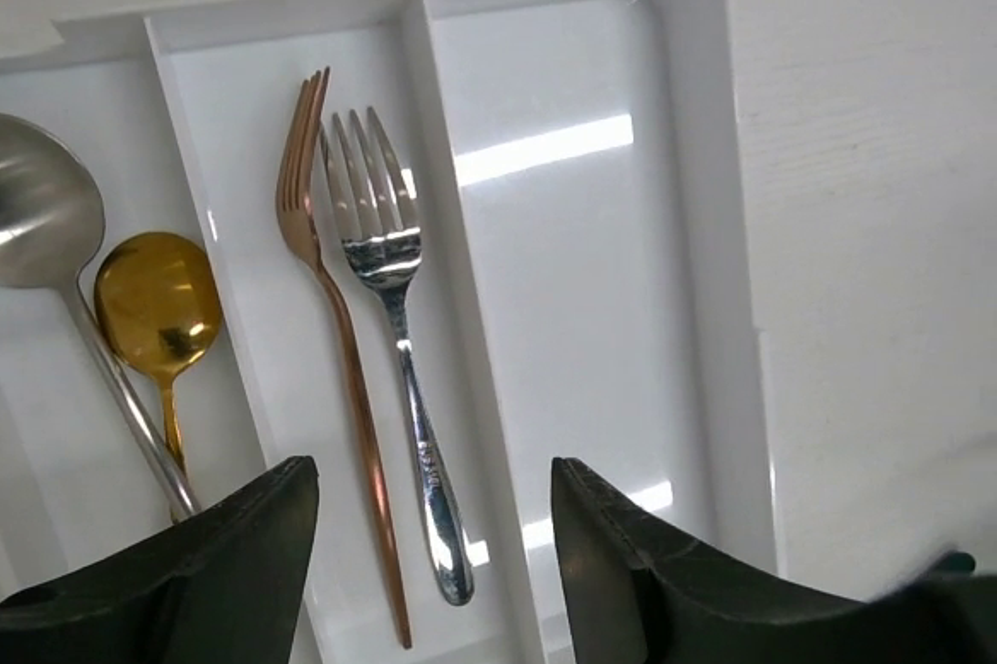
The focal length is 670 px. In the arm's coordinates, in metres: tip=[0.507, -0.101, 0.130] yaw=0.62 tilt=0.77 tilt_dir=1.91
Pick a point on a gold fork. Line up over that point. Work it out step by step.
Gold fork: at (292, 185)
Spot straight below the gripper: (369, 403)
Error right in the picture ≈ -0.024 m
Error up in the picture ≈ 0.076 m
Picture right, in the arm's axes = (cos(yaw), sin(yaw)) = (cos(0.62), sin(0.62)) = (0.814, 0.581)
Picture up, in the arm's axes = (-sin(yaw), cos(yaw)) = (-0.581, 0.814)
Move = error right × picture right + error up × picture up = -0.024 × (0.814, 0.581) + 0.076 × (-0.581, 0.814) = (-0.064, 0.048) m
Target = tip + move = (0.507, -0.101) + (-0.064, 0.048) = (0.443, -0.053) m
Distance to move = √((-0.064)² + 0.048²) = 0.080 m
Lined up to begin with (within 0.02 m)? 0.080 ≥ 0.02, so no
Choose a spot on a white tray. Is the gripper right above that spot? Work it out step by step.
White tray: at (581, 294)
Spot straight below the gripper: (369, 403)
Error right in the picture ≈ 0.086 m
Error up in the picture ≈ 0.039 m
Picture right, in the arm's axes = (cos(yaw), sin(yaw)) = (cos(0.62), sin(0.62)) = (0.814, 0.581)
Picture up, in the arm's axes = (-sin(yaw), cos(yaw)) = (-0.581, 0.814)
Move = error right × picture right + error up × picture up = 0.086 × (0.814, 0.581) + 0.039 × (-0.581, 0.814) = (0.047, 0.082) m
Target = tip + move = (0.507, -0.101) + (0.047, 0.082) = (0.554, -0.019) m
Distance to move = √(0.047² + 0.082²) = 0.095 m
Lined up (within 0.02 m)? 0.095 ≥ 0.02, so no
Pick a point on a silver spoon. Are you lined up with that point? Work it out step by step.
Silver spoon: at (0, 197)
Spot straight below the gripper: (369, 403)
Error right in the picture ≈ -0.107 m
Error up in the picture ≈ 0.068 m
Picture right, in the arm's axes = (cos(yaw), sin(yaw)) = (cos(0.62), sin(0.62)) = (0.814, 0.581)
Picture up, in the arm's axes = (-sin(yaw), cos(yaw)) = (-0.581, 0.814)
Move = error right × picture right + error up × picture up = -0.107 × (0.814, 0.581) + 0.068 × (-0.581, 0.814) = (-0.127, -0.007) m
Target = tip + move = (0.507, -0.101) + (-0.127, -0.007) = (0.380, -0.108) m
Distance to move = √((-0.127)² + (-0.007)²) = 0.127 m
Lined up (within 0.02 m)? 0.127 ≥ 0.02, so no
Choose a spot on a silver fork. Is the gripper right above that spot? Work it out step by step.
Silver fork: at (379, 236)
Spot straight below the gripper: (369, 403)
Error right in the picture ≈ 0.004 m
Error up in the picture ≈ 0.059 m
Picture right, in the arm's axes = (cos(yaw), sin(yaw)) = (cos(0.62), sin(0.62)) = (0.814, 0.581)
Picture up, in the arm's axes = (-sin(yaw), cos(yaw)) = (-0.581, 0.814)
Move = error right × picture right + error up × picture up = 0.004 × (0.814, 0.581) + 0.059 × (-0.581, 0.814) = (-0.031, 0.050) m
Target = tip + move = (0.507, -0.101) + (-0.031, 0.050) = (0.476, -0.051) m
Distance to move = √((-0.031)² + 0.050²) = 0.059 m
Lined up (within 0.02 m)? 0.059 ≥ 0.02, so no
